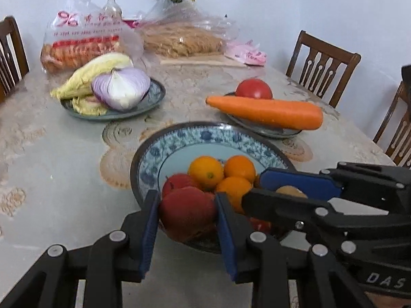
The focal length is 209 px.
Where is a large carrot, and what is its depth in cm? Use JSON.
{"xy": [265, 112], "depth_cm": 27.4}
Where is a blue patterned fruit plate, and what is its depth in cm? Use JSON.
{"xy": [194, 135], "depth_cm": 25.9}
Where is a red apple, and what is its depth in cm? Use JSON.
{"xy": [187, 213], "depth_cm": 9.9}
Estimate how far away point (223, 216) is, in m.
0.093
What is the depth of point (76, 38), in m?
0.410
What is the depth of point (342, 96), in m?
0.986
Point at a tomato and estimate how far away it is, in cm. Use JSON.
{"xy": [253, 87], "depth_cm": 31.6}
